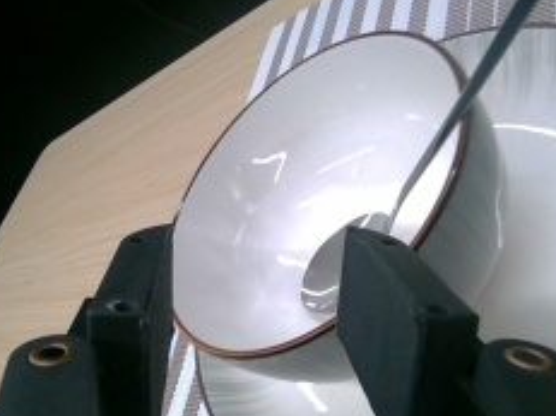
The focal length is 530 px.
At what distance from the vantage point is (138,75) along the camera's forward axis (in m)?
1.62

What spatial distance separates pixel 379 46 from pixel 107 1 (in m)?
1.49

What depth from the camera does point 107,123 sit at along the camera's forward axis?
600mm

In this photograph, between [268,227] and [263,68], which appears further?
[263,68]

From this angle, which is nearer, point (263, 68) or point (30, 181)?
point (263, 68)

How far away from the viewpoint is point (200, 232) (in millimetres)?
206

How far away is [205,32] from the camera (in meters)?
1.60

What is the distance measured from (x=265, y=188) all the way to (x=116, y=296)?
0.14 m

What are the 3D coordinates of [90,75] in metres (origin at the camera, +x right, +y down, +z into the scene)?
(-0.552, -0.390, 1.492)

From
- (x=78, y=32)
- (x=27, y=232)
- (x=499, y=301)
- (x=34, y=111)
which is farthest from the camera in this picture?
(x=78, y=32)

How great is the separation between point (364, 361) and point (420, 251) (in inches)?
1.60

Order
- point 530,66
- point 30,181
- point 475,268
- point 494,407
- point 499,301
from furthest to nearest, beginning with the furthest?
point 30,181 → point 530,66 → point 499,301 → point 475,268 → point 494,407

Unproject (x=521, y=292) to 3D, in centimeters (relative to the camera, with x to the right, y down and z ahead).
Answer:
(7.6, 2.7, 17.5)

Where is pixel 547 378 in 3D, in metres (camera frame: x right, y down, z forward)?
(0.032, 0.021, 0.067)

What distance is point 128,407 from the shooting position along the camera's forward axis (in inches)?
2.86

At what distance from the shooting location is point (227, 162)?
0.21 metres

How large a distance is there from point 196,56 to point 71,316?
0.920 ft

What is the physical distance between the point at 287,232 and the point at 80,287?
0.838 ft

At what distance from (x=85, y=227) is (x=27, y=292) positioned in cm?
9.1

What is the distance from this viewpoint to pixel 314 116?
20.3 cm

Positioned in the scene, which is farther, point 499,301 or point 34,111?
point 34,111

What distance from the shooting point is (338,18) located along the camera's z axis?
0.37m

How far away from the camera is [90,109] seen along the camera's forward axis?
148.0 cm
